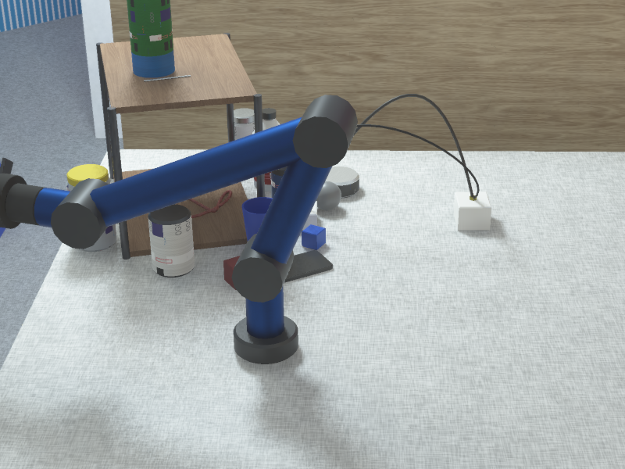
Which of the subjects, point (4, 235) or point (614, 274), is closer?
point (614, 274)

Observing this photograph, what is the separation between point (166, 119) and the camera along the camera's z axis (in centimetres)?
264.2

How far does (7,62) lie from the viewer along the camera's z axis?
198.80 inches

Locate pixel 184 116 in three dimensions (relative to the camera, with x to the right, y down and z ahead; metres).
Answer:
(-0.299, -0.275, 2.637)

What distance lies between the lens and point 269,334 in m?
1.721

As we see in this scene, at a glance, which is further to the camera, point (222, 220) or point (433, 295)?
point (222, 220)

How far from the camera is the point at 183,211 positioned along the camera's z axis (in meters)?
1.943

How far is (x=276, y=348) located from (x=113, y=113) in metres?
0.501

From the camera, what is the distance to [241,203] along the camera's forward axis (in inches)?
86.21

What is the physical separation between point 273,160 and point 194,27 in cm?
104.9

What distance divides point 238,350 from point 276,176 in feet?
1.696

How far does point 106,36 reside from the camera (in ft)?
13.380

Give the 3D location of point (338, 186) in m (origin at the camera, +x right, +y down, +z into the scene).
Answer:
(0.051, -0.094, 2.214)

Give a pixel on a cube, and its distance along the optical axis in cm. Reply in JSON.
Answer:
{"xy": [313, 237], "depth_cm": 203.3}

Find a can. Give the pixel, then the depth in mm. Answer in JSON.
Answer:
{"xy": [171, 241], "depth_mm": 1924}

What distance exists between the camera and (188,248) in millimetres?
1950

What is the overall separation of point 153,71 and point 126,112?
5.69 inches

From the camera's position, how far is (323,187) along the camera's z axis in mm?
2154

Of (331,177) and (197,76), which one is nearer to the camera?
(197,76)
